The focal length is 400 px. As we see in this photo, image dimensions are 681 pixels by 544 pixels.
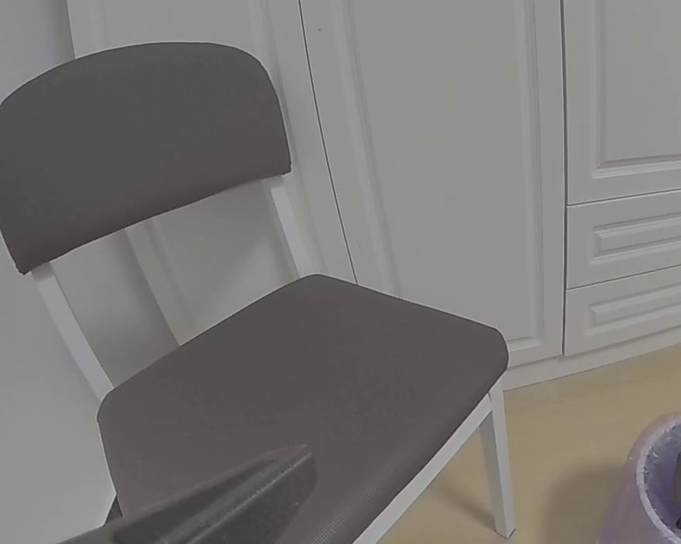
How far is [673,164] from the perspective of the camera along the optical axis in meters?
0.554

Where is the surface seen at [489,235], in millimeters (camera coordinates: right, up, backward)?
(258, 66, -667)

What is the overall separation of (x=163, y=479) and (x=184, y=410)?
88 millimetres

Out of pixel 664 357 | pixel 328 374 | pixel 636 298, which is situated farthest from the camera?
pixel 664 357

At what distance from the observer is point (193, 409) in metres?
0.420

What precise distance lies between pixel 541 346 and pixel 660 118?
0.532 m

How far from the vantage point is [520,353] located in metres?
0.785

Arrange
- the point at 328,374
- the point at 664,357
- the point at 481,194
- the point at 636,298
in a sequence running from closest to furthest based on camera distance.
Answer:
the point at 328,374 → the point at 481,194 → the point at 636,298 → the point at 664,357

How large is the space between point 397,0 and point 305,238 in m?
0.406

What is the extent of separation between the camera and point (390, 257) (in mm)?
708

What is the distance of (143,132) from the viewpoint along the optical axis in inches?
18.64

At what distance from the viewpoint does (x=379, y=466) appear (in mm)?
298

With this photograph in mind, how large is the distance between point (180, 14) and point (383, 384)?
60.1 cm

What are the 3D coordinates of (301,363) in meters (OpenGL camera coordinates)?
(-0.045, -0.098, -0.443)

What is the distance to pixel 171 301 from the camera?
0.782m

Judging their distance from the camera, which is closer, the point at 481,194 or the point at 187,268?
the point at 481,194

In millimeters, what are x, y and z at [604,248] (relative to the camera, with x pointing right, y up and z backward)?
(502, 46, -651)

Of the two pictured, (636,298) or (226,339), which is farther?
(636,298)

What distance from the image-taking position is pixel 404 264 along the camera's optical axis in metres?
0.711

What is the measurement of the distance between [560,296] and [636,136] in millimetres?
350

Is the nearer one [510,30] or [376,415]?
[376,415]

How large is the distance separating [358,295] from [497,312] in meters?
0.345

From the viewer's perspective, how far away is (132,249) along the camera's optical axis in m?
0.740
